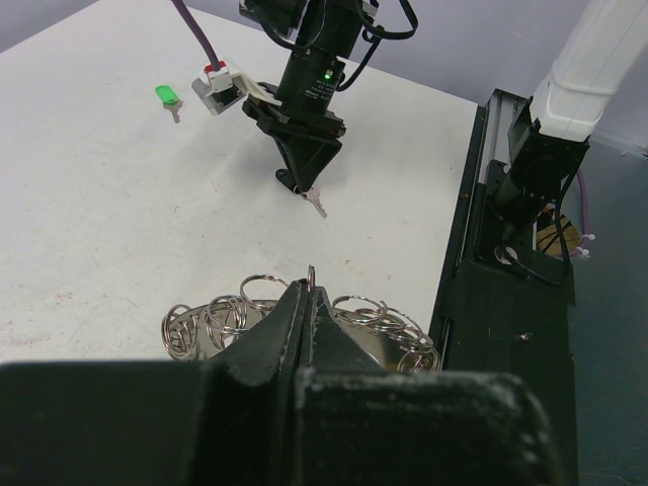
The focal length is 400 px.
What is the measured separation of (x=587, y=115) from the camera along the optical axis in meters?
0.383

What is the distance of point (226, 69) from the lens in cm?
34.7

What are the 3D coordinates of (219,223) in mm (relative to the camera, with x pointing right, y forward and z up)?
(-119, 461, 28)

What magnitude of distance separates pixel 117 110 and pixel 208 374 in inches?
24.22

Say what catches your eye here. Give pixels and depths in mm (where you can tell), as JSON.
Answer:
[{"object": "black base rail", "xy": [506, 254], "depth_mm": 484}, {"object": "keyring", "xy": [244, 315]}]

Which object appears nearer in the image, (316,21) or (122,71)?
(316,21)

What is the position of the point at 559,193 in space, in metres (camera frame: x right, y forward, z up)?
(0.279, 0.464, 0.063)

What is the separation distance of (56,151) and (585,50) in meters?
0.583

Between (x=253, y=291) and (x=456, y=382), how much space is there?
0.394 m

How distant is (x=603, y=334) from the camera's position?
448 mm

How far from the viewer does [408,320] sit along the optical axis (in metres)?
0.422

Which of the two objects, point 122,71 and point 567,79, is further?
point 122,71

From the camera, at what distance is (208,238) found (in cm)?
44.6

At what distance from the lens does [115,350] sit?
361 mm

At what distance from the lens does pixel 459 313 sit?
43.7cm

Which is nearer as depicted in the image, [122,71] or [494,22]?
[122,71]

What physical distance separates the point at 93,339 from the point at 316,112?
308mm

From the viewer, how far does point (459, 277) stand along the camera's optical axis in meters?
0.466
